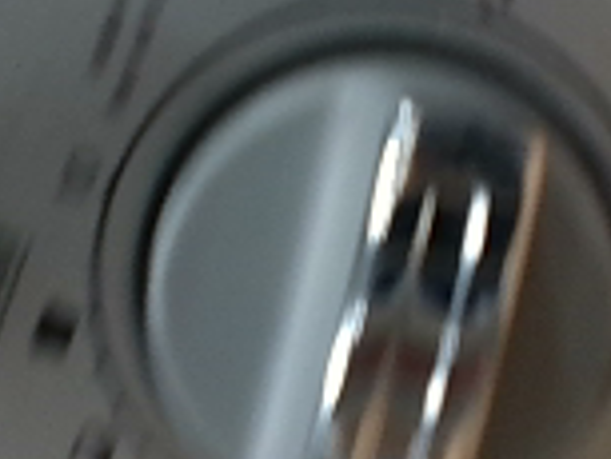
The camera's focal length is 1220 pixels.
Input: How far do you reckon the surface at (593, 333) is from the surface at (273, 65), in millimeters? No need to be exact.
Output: 31 mm
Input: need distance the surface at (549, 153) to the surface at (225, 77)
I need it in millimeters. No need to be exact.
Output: 24 mm
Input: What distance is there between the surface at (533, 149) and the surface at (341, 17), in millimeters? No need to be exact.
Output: 21 mm
